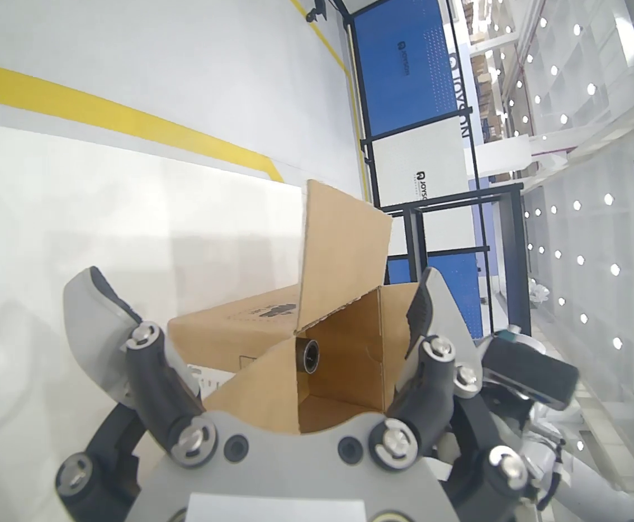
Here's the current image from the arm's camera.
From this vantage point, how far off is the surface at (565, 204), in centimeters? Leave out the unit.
435.7

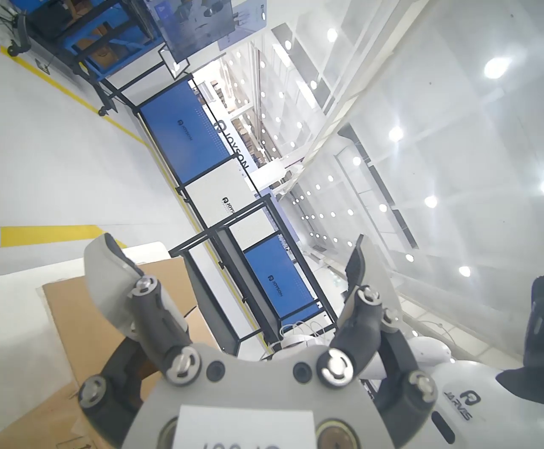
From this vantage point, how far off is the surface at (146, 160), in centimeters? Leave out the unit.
269.1

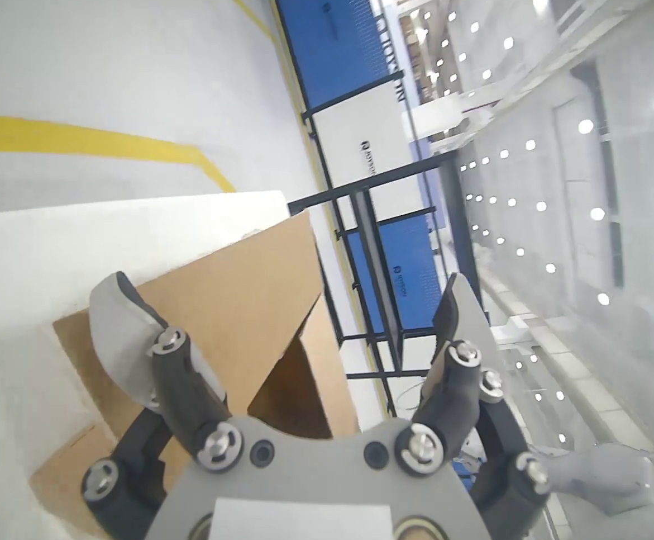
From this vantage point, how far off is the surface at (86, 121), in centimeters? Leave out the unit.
83.0

